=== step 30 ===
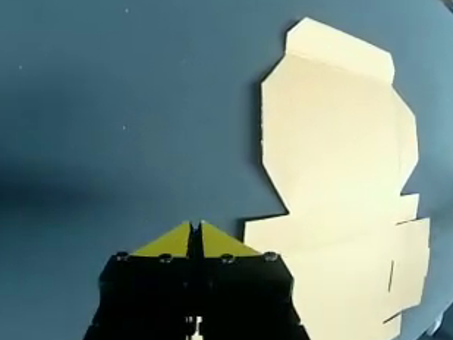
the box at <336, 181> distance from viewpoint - 29.6 centimeters
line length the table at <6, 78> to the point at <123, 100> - 8.4 centimeters
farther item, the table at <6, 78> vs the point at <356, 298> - the point at <356, 298>
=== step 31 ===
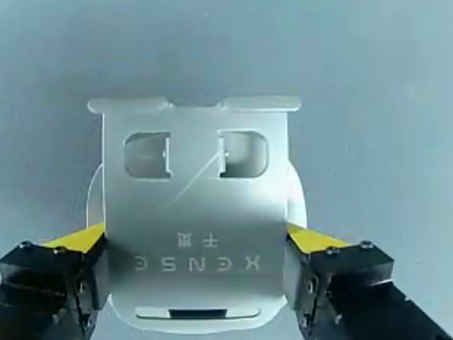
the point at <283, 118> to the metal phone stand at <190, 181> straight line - 3.7 centimeters
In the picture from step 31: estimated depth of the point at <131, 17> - 16.4 centimeters
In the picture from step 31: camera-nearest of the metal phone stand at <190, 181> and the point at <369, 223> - the metal phone stand at <190, 181>
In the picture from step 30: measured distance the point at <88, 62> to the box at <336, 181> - 24.6 centimeters
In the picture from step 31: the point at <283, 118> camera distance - 10.1 centimeters
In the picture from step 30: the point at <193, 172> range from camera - 22.3 centimeters
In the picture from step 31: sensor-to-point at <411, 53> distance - 18.2 centimeters
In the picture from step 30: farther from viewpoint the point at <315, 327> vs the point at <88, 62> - the point at <315, 327>
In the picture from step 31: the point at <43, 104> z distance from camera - 16.3 centimeters
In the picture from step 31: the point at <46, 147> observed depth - 16.6 centimeters
